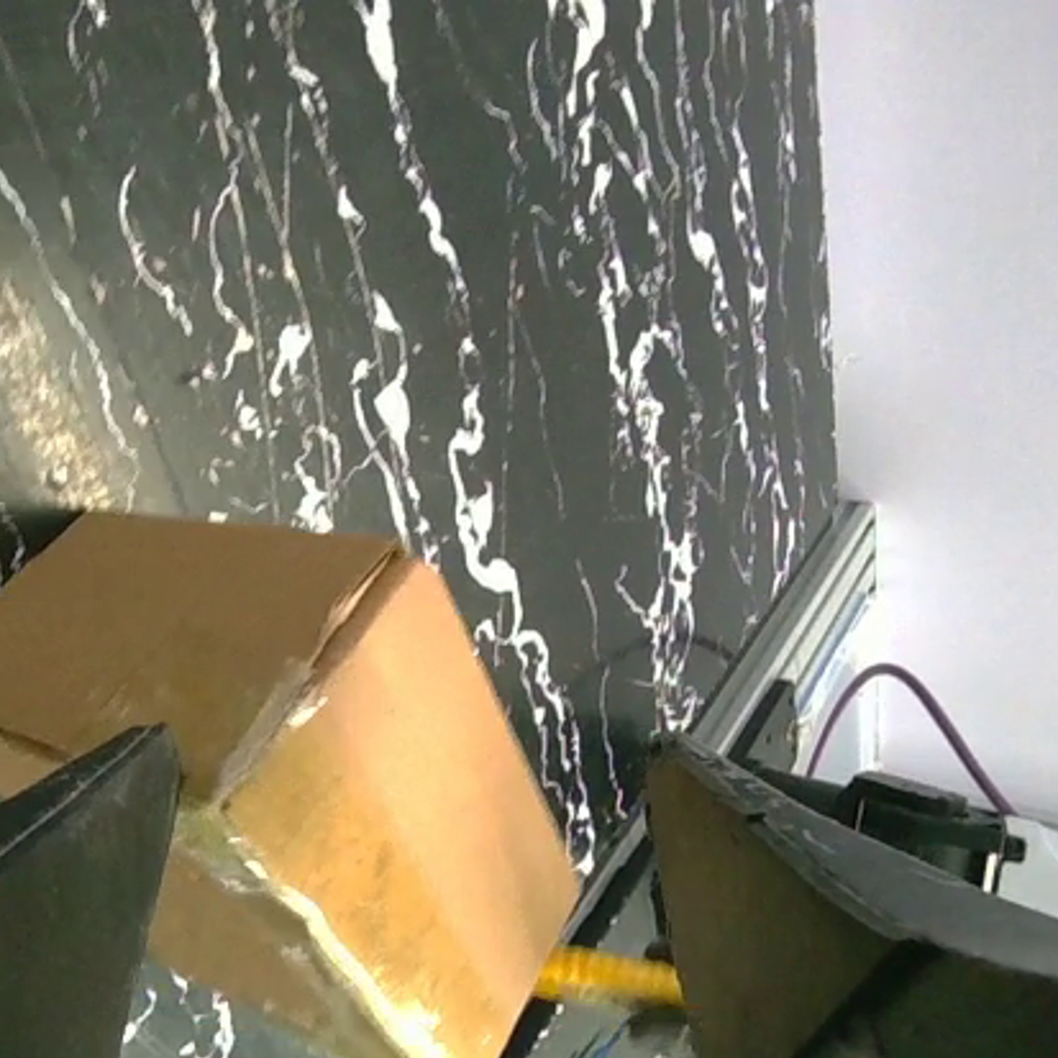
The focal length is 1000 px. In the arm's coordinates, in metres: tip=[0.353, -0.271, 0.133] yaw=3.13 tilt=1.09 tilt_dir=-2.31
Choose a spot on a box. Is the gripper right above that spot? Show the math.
Box: at (365, 769)
Spot straight below the gripper: (317, 733)
Gap right in the image ≈ 0.012 m
Gap up in the image ≈ -0.008 m
Image right, in the arm's axes = (cos(yaw), sin(yaw)) = (cos(3.13), sin(3.13)) = (-1.000, 0.012)
Image up, in the arm's axes = (-sin(yaw), cos(yaw)) = (-0.012, -1.000)
Move = gap right × image right + gap up × image up = 0.012 × (-1.000, 0.012) + (-0.008) × (-0.012, -1.000) = (-0.012, 0.008) m
New position = tip + move = (0.353, -0.271) + (-0.012, 0.008) = (0.341, -0.263) m
Length of the move = √((-0.012)² + 0.008²) = 0.014 m
Lined up (within 0.02 m)? 0.014 < 0.02, so yes
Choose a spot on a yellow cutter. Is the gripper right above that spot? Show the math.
Yellow cutter: at (610, 979)
Spot straight below the gripper: (317, 733)
Gap right in the image ≈ 0.089 m
Gap up in the image ≈ -0.075 m
Image right, in the arm's axes = (cos(yaw), sin(yaw)) = (cos(3.13), sin(3.13)) = (-1.000, 0.012)
Image up, in the arm's axes = (-sin(yaw), cos(yaw)) = (-0.012, -1.000)
Move = gap right × image right + gap up × image up = 0.089 × (-1.000, 0.012) + (-0.075) × (-0.012, -1.000) = (-0.088, 0.076) m
New position = tip + move = (0.353, -0.271) + (-0.088, 0.076) = (0.265, -0.195) m
Length of the move = √((-0.088)² + 0.076²) = 0.116 m
Lined up (within 0.02 m)? 0.116 ≥ 0.02, so no
